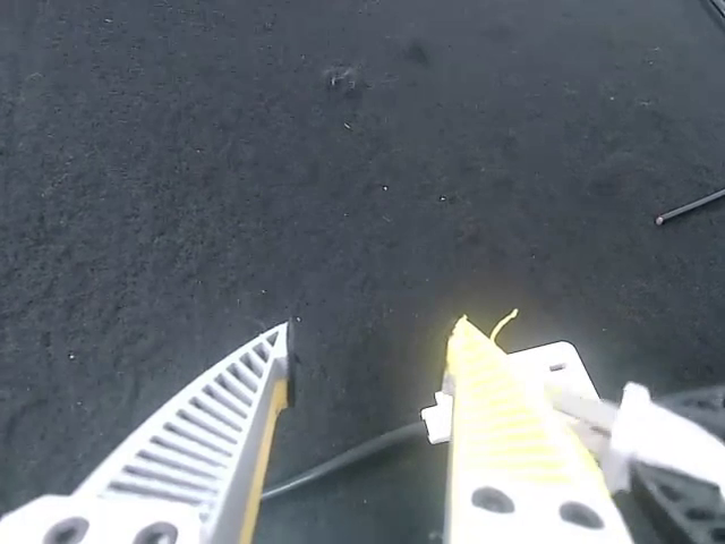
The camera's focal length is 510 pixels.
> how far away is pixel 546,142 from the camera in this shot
Measured from the camera, pixel 546,142 is 0.267 m away.
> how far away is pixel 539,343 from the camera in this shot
Measured from the camera, pixel 539,343 is 0.203 m away.
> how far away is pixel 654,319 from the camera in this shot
Measured from the camera, pixel 654,319 is 0.211 m away.
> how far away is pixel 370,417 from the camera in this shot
Measured from the camera, pixel 370,417 is 0.185 m away.
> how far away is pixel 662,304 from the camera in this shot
Measured from the camera, pixel 662,304 is 0.215 m away.
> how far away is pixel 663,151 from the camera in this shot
Measured from the camera, pixel 663,151 is 0.266 m away.
